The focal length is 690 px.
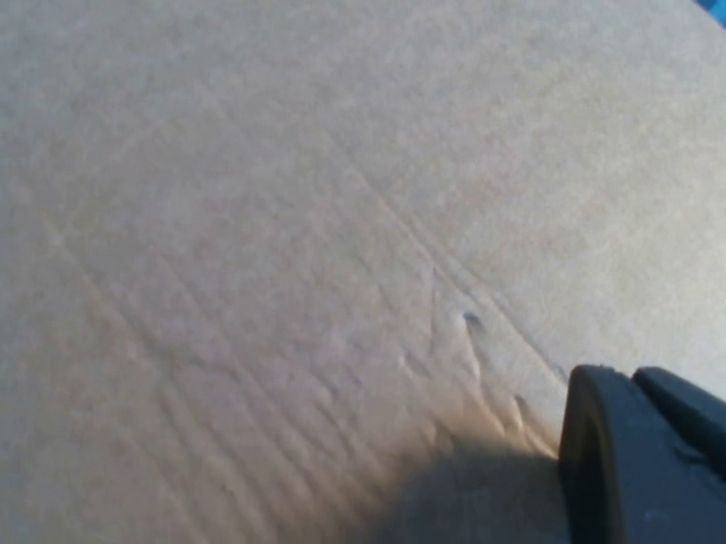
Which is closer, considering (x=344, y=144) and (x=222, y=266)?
(x=222, y=266)

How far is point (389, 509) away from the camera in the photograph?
118 mm

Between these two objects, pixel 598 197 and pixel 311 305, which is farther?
pixel 598 197

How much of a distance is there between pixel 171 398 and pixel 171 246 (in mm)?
29

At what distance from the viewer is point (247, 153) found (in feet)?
0.466

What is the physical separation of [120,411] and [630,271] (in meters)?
0.121

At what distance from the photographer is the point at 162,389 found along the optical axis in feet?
0.371

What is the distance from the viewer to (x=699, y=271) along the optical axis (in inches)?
6.96

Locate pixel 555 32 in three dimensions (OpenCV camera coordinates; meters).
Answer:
(0.059, -0.074, 0.204)

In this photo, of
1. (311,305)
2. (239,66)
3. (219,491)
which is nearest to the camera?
(219,491)

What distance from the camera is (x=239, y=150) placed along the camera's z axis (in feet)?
0.465

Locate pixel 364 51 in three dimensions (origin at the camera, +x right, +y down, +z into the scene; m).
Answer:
(0.002, -0.057, 0.170)

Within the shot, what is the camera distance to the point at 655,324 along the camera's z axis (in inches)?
6.40

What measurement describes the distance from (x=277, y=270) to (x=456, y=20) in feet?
0.329

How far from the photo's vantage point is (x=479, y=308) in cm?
14.6

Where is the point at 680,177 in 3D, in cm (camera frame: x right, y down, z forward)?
(9.0, -2.9, 19.2)

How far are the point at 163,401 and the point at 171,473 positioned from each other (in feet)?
0.038

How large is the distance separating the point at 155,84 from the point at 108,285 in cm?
4.8

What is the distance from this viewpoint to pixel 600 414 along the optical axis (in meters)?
0.095

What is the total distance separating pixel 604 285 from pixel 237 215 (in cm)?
8.8

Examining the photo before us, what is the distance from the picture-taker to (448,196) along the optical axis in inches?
6.21

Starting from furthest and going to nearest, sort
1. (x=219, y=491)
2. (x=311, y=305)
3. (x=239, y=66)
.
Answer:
(x=239, y=66) > (x=311, y=305) > (x=219, y=491)

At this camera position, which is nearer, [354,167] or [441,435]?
[441,435]
